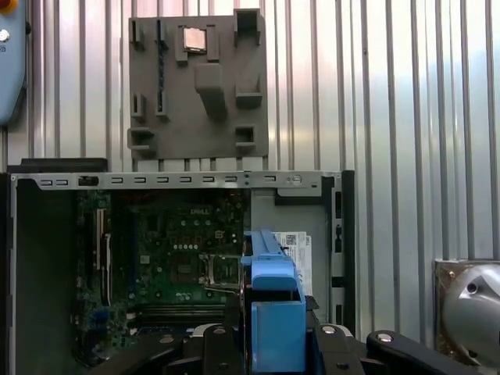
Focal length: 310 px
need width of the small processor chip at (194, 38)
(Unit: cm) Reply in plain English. The width of the small processor chip at (194, 38) is 3.2 cm.
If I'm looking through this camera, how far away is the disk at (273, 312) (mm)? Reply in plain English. Along the camera's viewing axis, the disk at (273, 312) is 119 mm out.
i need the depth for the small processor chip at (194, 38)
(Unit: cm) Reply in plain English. In camera coordinates, the small processor chip at (194, 38) has a depth of 46.2 cm.
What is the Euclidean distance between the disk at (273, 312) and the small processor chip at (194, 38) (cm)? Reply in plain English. The straight-line distance between the disk at (273, 312) and the small processor chip at (194, 38) is 44.9 cm.
